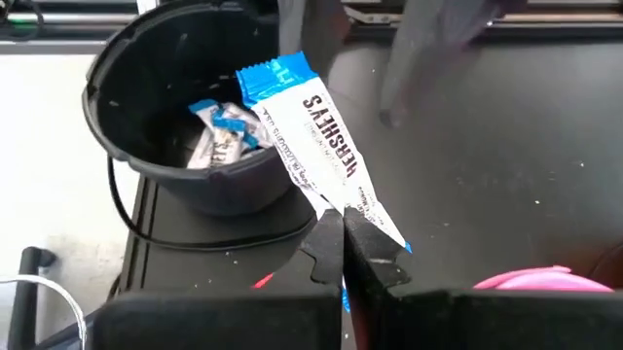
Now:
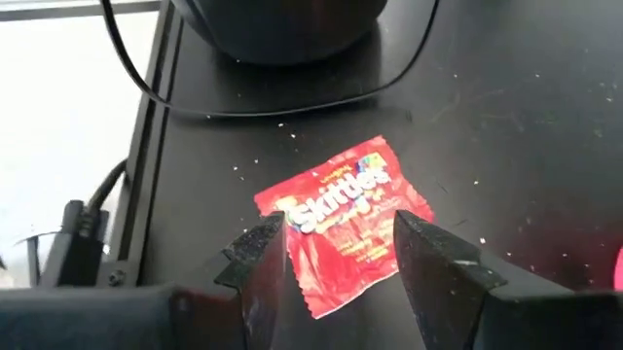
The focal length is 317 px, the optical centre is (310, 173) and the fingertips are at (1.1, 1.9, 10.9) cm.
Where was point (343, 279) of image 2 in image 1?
out of view
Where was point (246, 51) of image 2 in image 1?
[205, 210]
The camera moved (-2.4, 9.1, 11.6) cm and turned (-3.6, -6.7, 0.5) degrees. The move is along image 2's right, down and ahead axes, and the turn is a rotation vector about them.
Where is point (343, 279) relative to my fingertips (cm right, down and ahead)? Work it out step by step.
In image 1: out of view, so can't triangulate
Estimated depth ≈ 16.0 cm
Right of the camera = (x - centre x) · depth / focal length = (343 - 310) · 16.0 / 317 = 1.7 cm
Down from the camera = (y - centre y) · depth / focal length = (279 - 173) · 16.0 / 317 = 5.4 cm
Offset = (right, down, depth) - fingertips = (1.7, 5.4, 16.0) - (1.1, 1.9, 10.9) = (0.6, 3.5, 5.1) cm
Would the fingertips close on that exact spot? no
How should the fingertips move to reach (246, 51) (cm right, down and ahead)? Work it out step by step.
In image 1: (205, 210)
Lens distortion: small
Without the rotation = (205, 210) rotated by (3.6, 6.7, -0.5) degrees = (245, 190)
Parallax in y = 190 - 51 = 139 px
Pixels from centre = 190 - 173 = 17 px
Depth = (focal length · move down - pixels from centre · move ahead) / parallax = (317 · 9.1 - 17 · 11.6) / 139 = (2884.7 - 197.2) / 139 = 2687.5 / 139 = 19.3 cm
Right of the camera = (x - centre x) · depth / focal length = (246 - 310) · 19.3 / 317 = -3.9 cm
Down from the camera = (y - centre y) · depth / focal length = (51 - 173) · 19.3 / 317 = -7.4 cm
Offset = (right, down, depth) - fingertips = (-3.9, -7.4, 19.3) - (1.1, 1.9, 10.9) = (-5.0, -9.3, 8.4) cm
Would the fingertips close on that exact spot? no
